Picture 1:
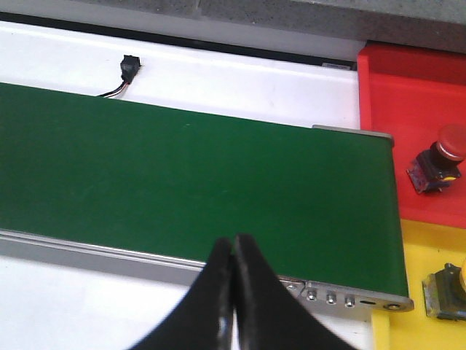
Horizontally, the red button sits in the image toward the right.
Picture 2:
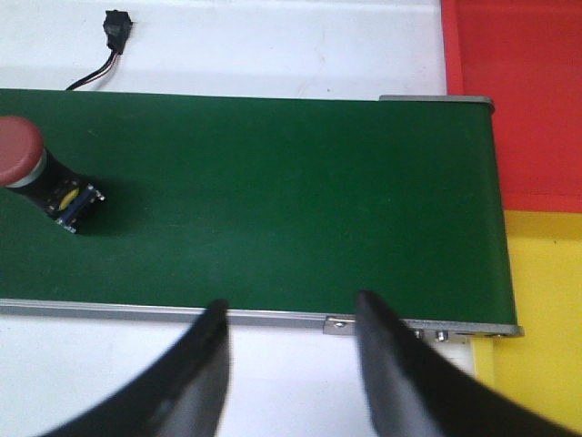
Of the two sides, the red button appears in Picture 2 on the left.
